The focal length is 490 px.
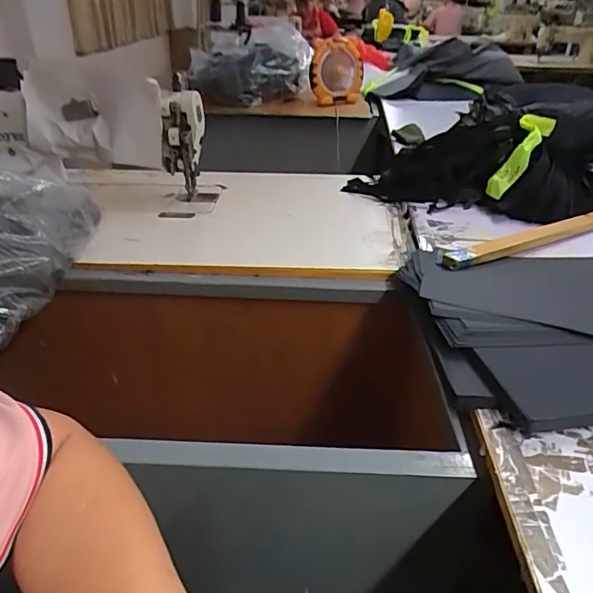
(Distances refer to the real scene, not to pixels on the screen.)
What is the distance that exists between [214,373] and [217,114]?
4.555ft

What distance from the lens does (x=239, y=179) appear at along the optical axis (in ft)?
4.060

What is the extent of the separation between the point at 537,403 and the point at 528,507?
5.19 inches

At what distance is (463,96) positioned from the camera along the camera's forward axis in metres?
2.054

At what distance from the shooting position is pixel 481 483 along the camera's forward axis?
1.755 feet

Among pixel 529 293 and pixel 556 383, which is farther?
pixel 529 293

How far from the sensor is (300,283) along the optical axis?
0.863 m

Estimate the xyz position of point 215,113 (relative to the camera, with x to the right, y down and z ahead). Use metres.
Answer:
(-0.336, -0.762, 2.053)

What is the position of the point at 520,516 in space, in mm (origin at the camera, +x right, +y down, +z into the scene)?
(211, 207, 463)

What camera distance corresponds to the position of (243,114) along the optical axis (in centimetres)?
200.8

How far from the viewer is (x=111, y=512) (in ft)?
0.967

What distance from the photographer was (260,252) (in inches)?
47.89

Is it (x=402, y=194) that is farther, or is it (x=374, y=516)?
(x=402, y=194)

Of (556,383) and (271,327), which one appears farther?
(271,327)

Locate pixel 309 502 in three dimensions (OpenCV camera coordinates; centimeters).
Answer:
(1.4, 23.3, 55.6)

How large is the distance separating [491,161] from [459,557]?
786 mm

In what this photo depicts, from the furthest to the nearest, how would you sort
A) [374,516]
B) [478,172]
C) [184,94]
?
[478,172] > [184,94] > [374,516]

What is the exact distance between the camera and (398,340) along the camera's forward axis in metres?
0.863

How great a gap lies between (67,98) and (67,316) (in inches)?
17.15

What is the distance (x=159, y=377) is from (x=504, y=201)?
0.795m

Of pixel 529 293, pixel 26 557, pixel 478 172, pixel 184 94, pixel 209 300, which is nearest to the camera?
pixel 26 557

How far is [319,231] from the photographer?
3.952 feet

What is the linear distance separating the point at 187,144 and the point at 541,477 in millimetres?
851
